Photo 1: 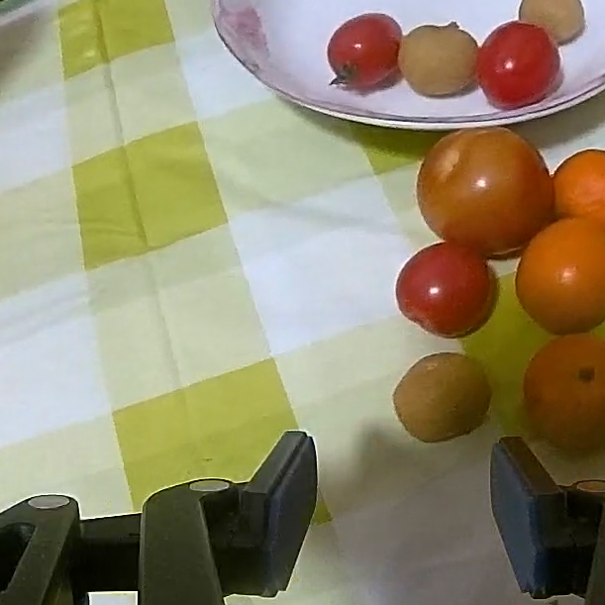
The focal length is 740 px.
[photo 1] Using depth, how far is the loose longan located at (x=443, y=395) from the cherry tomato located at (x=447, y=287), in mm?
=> 35
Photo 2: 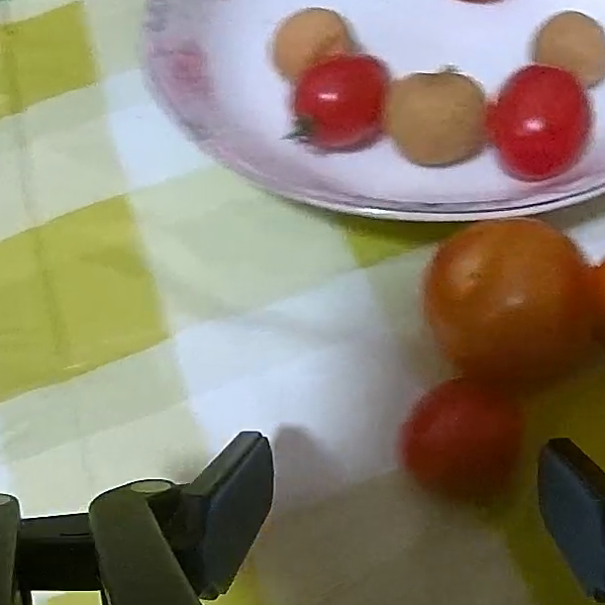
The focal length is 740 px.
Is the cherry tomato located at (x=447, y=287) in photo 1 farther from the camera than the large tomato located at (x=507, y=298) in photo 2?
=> Yes
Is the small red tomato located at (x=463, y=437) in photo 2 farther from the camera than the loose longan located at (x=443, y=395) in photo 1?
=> No
